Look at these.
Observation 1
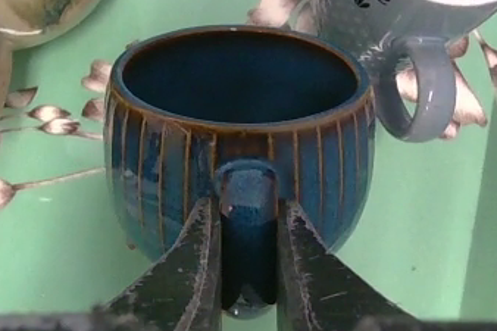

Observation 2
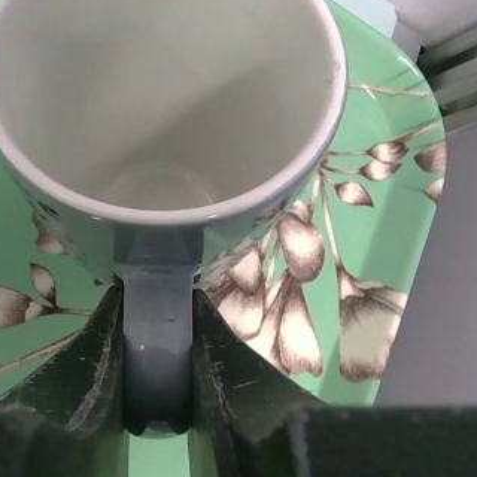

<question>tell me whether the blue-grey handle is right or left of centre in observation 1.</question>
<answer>right</answer>
